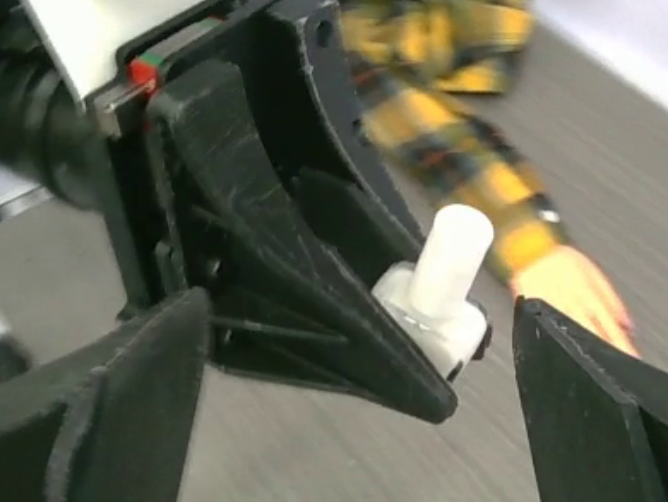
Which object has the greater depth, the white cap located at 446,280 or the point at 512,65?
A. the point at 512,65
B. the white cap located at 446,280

A

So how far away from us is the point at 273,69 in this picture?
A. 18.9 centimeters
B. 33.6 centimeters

A

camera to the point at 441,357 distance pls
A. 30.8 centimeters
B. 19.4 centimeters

B

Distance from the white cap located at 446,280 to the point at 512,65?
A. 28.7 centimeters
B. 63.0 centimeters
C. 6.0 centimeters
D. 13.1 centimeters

B

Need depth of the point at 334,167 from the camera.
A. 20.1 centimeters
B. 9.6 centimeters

A

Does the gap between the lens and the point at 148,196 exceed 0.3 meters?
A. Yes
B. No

B

